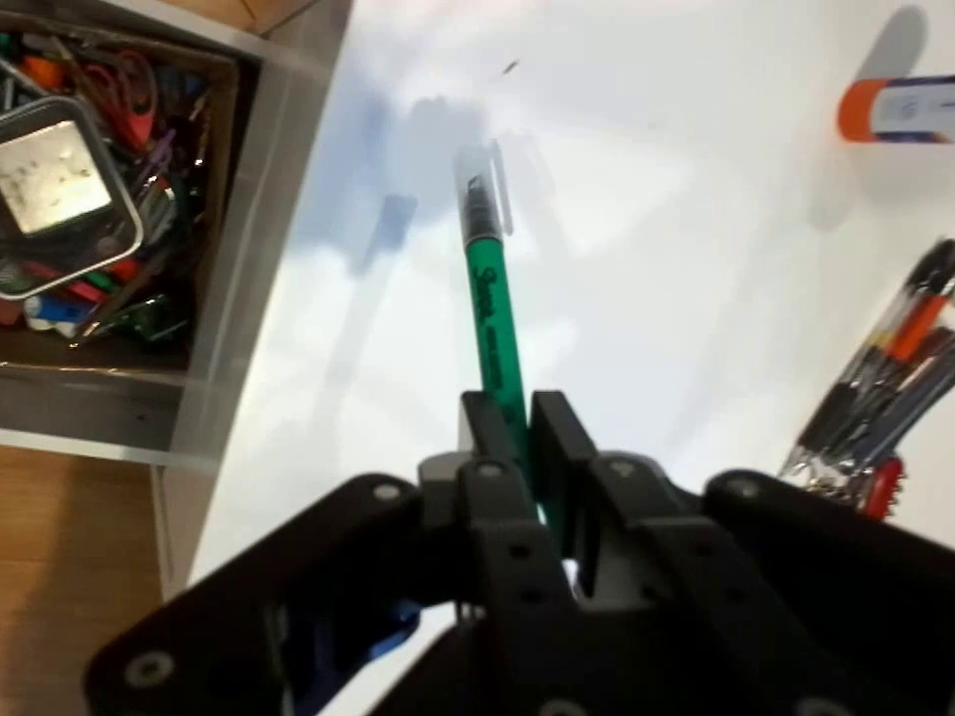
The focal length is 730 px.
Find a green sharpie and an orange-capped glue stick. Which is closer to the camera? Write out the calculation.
Green sharpie: pixel (499, 328), depth ≈ 17.5 cm
Orange-capped glue stick: pixel (944, 107), depth ≈ 29.3 cm
Comparison: 17.5 < 29.3
Closer to the camera: green sharpie
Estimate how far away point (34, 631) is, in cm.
105.3
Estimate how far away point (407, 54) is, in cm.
26.9
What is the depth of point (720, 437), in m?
0.38
